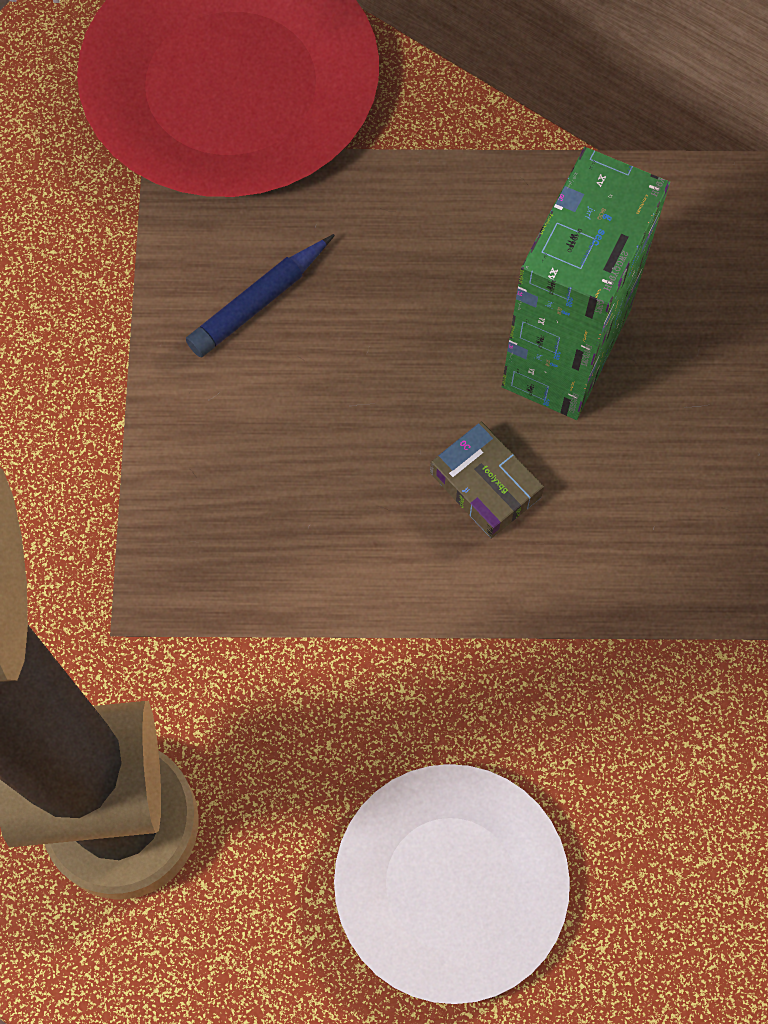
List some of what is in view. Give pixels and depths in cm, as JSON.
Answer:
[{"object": "marker", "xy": [253, 299], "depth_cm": 116.2}, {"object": "plate", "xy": [451, 884], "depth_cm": 102.9}]

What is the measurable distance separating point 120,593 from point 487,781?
282 millimetres

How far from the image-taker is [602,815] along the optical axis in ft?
3.439

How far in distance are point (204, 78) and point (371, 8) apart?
59.0cm

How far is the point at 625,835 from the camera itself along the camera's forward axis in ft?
3.424

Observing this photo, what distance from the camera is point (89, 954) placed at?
101.7 cm

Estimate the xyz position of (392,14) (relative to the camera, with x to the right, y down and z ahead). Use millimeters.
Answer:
(9, -547, 1762)

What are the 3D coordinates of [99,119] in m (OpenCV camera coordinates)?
(-0.215, -0.297, 1.213)

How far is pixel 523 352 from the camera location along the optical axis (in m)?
1.092

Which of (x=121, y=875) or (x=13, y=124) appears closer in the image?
(x=121, y=875)

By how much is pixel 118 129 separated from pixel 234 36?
127 millimetres

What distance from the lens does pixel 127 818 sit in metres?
0.863

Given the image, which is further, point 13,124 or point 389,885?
point 13,124

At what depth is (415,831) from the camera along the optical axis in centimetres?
104.0

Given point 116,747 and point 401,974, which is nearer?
point 116,747

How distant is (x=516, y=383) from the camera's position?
113.9cm

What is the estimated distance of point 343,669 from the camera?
42.64 inches

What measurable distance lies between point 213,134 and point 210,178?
4.8cm
